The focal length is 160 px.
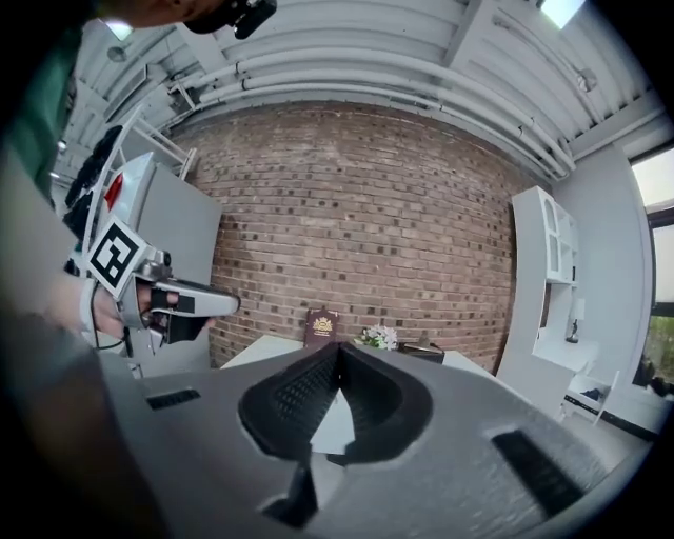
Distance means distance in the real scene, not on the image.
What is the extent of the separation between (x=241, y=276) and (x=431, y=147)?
5.296 feet

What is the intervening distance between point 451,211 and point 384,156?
1.910 ft

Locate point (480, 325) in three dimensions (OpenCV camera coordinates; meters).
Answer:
(1.002, 0.431, 0.875)

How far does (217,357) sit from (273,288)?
2.257 ft

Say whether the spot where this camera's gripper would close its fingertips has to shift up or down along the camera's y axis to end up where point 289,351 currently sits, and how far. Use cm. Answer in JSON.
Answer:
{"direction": "down", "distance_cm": 38.3}

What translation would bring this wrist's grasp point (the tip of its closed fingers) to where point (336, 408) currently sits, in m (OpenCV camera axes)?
(-0.005, 0.402, 0.296)

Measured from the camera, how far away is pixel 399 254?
90.0 centimetres

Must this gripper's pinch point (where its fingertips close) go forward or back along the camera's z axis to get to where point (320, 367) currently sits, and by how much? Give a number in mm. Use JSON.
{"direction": "back", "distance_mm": 19}

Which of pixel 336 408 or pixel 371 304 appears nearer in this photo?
pixel 336 408

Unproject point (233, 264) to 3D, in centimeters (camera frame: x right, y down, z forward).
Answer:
(-67.5, -0.5, 89.5)

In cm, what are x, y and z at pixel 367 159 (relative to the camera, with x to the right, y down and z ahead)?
(17.7, -70.3, 93.3)

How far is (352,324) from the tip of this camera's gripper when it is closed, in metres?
0.828

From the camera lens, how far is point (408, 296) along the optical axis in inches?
34.94

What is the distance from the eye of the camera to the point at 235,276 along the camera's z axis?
89.1cm

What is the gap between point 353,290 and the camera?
0.890 metres

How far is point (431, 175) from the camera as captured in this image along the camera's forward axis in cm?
92.9

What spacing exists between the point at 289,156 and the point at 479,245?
4.800ft

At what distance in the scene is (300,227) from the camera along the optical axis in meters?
0.908

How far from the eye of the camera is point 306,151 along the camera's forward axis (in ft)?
3.073

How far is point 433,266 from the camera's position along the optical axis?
89.7cm

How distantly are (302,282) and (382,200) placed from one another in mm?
688

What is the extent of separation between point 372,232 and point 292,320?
2.287 ft

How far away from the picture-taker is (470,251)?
2.961ft

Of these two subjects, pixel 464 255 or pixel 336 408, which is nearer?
pixel 336 408

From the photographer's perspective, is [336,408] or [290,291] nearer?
[336,408]
